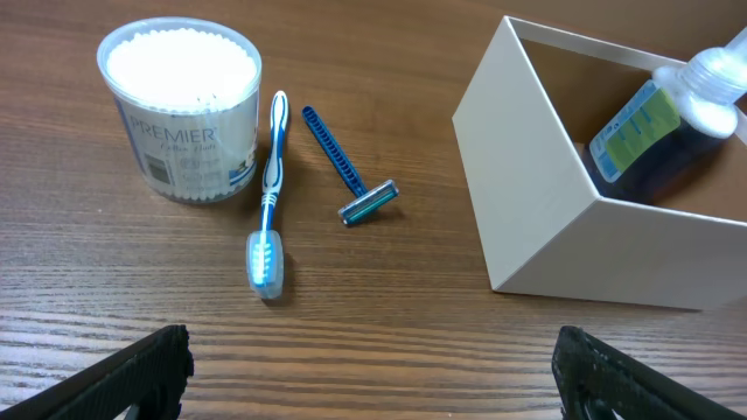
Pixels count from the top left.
Q1. Is the blue razor at pixel (371, 198) too far for the gripper's fingertips, given they can travel 7 centimetres at most? Answer yes or no.
A1. Yes

Q2. Is the white-and-blue toothbrush at pixel (263, 240) out of reach for the gripper fingertips if they can only go 20 centimetres in a straight line? Answer yes or no.
A2. No

